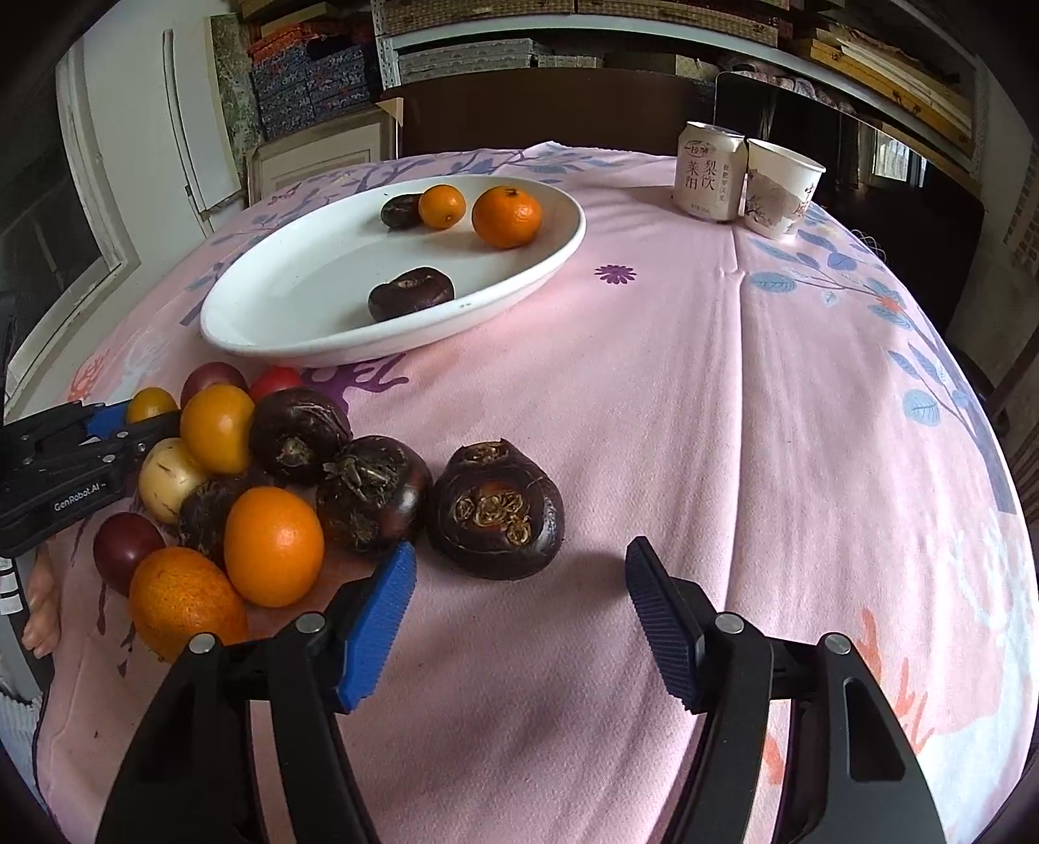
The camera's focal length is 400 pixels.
Prompt: Turning the camera which way, right or left, would fail to move the paper cup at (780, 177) toward the centre of the frame?
1. right
2. left
Response: 2

Prompt: If the true camera distance of the dark fruit at (495, 511) were mistakenly recorded as the distance of the paper cup, would the recorded value for the paper cup be too low or too high?
1. too high
2. too low
Response: 2

Prompt: To bring the camera into contact with one of the dark fruit at (495, 511) or the paper cup, which needs more travel?
1. the dark fruit
2. the paper cup
Response: 2

Prompt: To centre the white plate at (290, 303) in a zoomed-in view, which direction should the image itself be dragged, left or right?
1. left
2. right
Response: 2

Prompt: Once the image is turned upside down by a half-turn rotation, is the dark fruit at (495, 511) on the left or right of the paper cup?
1. left
2. right
Response: 2

Prompt: For a loop over y counting up from 0 in top-left-origin pixel coordinates, which is reached first, the paper cup or the dark fruit at (495, 511)?
1. the paper cup
2. the dark fruit
Response: 1

